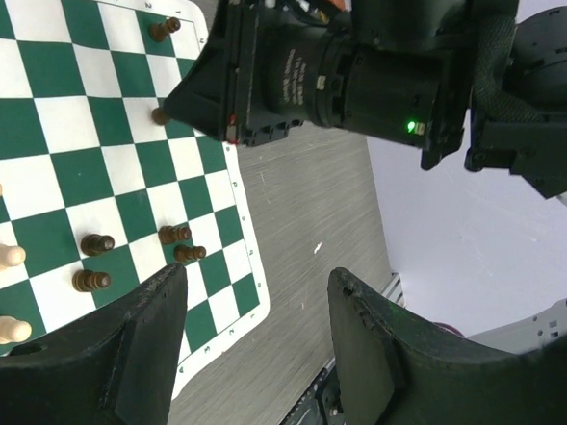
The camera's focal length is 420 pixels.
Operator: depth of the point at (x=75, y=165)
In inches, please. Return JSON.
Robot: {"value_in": 11.1}
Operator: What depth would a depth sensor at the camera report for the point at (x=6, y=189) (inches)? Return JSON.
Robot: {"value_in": 9.5}
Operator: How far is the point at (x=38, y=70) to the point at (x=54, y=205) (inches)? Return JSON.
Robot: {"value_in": 3.5}
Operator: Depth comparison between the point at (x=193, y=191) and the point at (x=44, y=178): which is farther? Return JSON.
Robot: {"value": "point at (x=193, y=191)"}
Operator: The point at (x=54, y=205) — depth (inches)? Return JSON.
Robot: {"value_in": 10.5}
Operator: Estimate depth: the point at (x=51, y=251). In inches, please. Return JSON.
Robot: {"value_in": 10.3}
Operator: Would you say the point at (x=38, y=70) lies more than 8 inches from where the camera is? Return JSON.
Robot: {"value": true}
